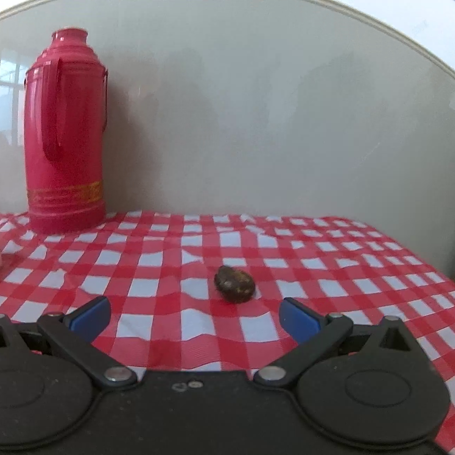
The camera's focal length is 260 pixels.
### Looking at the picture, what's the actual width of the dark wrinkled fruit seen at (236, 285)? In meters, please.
0.042 meters

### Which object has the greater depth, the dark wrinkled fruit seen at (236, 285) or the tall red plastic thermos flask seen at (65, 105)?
the tall red plastic thermos flask

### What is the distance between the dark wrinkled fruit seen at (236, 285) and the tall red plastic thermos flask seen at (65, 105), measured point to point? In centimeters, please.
34.9 centimeters

